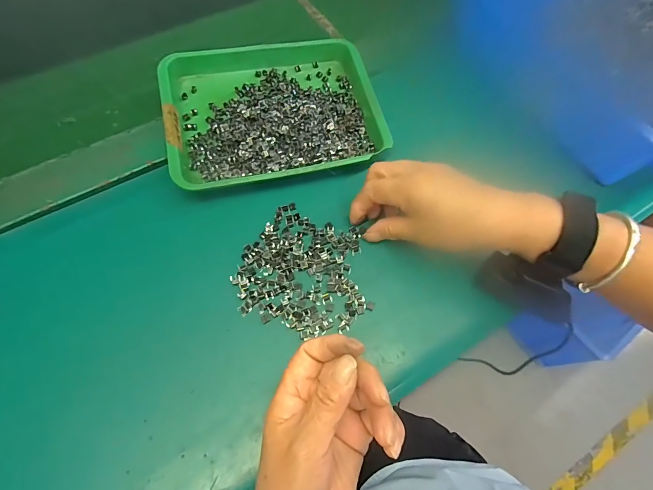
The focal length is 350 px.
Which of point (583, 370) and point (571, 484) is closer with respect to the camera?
point (571, 484)

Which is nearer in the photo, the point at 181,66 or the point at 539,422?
the point at 181,66

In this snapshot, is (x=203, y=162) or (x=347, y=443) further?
(x=203, y=162)

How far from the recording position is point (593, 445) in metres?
0.934

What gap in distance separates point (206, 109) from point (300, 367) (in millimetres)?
284

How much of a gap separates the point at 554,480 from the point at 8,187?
1248 millimetres

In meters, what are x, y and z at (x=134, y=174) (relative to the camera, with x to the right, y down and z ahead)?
(-0.191, -0.070, 0.347)

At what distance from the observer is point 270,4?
1.578 feet

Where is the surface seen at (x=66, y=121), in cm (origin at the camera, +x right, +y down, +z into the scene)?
(-27.9, -13.3, 37.6)

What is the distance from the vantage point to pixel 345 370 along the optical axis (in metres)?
0.221

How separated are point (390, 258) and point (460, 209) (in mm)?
83

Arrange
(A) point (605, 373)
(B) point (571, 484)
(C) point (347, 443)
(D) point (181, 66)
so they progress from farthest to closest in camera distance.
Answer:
(A) point (605, 373)
(B) point (571, 484)
(D) point (181, 66)
(C) point (347, 443)

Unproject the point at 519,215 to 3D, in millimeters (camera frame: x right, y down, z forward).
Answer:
(137, -21, 251)

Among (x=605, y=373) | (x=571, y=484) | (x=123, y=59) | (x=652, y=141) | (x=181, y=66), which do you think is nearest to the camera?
(x=652, y=141)

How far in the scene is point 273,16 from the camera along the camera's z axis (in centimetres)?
47.3

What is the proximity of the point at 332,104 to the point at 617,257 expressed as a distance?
289mm

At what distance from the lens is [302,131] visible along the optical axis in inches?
13.91

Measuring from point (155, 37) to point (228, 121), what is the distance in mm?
192

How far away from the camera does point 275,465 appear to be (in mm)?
204

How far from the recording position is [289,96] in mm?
378

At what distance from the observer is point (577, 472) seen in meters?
0.915

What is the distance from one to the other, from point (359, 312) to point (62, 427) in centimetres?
42.4

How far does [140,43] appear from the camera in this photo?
43.1cm
